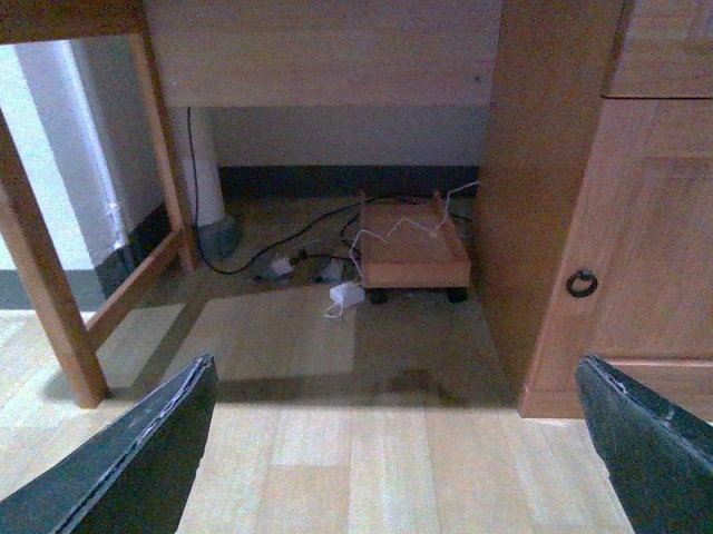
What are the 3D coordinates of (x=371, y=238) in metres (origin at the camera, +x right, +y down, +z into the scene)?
(0.039, -0.090, 1.193)

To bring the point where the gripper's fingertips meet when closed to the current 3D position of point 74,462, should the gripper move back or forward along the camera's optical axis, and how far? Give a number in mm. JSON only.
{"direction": "back", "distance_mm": 33}

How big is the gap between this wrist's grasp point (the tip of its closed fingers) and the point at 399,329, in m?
0.877

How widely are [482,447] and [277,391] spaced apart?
37.2 centimetres

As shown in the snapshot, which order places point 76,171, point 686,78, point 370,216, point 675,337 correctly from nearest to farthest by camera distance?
point 686,78
point 675,337
point 76,171
point 370,216

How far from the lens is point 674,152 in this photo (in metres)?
0.514

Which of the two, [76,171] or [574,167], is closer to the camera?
[574,167]

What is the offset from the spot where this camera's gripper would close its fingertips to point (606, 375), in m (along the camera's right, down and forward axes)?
(0.044, -0.001, -0.010)

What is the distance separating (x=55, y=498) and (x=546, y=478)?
2.426ft

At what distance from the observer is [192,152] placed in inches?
42.61

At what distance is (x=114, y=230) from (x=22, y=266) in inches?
17.69

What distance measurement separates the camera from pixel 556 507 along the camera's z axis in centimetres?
62.4

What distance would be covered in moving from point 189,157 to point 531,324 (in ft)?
2.854

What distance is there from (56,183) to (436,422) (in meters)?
0.887

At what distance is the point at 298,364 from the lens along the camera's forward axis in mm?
882

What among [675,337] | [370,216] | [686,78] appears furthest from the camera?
[370,216]

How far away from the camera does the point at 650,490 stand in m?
0.079

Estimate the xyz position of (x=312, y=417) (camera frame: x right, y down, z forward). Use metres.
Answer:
(-0.077, 0.253, 0.769)

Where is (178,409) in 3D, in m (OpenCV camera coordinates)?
(-0.033, 0.025, 0.081)

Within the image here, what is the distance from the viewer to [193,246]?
3.825ft

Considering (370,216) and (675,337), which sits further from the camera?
(370,216)

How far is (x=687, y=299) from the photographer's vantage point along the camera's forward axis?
61.9 cm

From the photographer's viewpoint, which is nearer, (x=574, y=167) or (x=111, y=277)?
(x=574, y=167)

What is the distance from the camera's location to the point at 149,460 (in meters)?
0.074

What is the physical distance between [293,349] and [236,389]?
14.3 centimetres

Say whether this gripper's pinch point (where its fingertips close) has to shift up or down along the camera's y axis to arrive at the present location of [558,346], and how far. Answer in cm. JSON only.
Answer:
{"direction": "down", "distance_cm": 9.1}

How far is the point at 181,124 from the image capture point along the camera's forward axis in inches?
41.01
